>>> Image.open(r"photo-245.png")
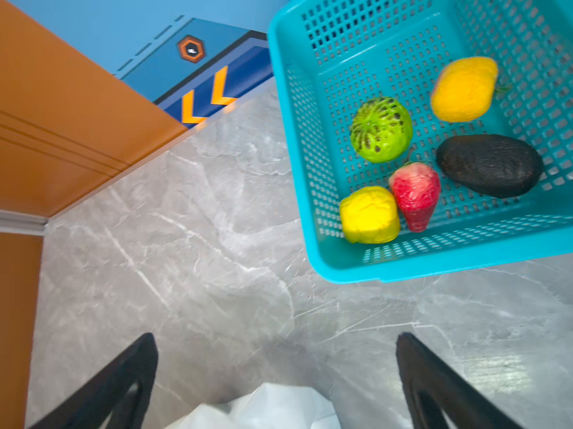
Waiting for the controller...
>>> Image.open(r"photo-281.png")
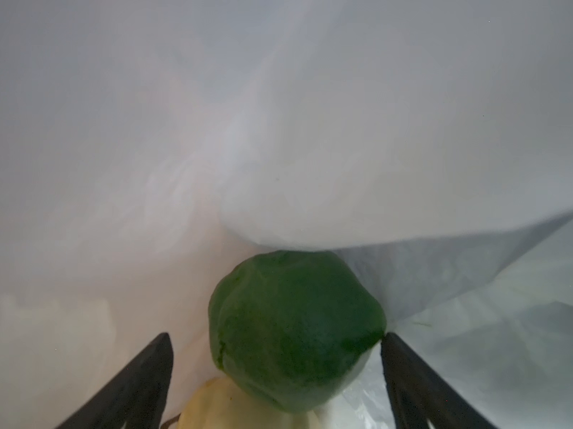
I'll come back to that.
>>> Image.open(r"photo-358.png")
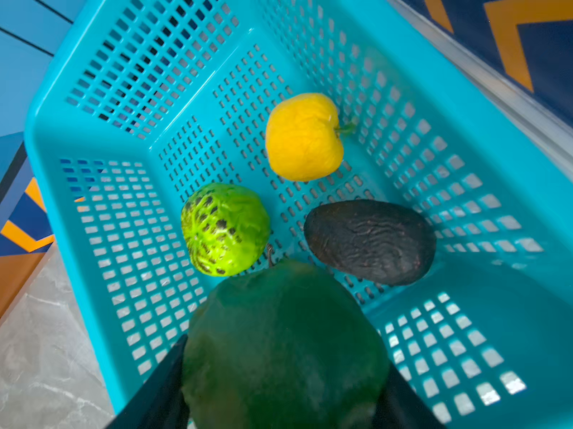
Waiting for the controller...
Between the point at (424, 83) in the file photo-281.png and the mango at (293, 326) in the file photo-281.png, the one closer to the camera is the mango at (293, 326) in the file photo-281.png.
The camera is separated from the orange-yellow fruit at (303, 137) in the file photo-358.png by 16.4 cm.
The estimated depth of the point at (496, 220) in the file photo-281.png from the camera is 10.2 cm.
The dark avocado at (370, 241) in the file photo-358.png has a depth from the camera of 15.5 cm.
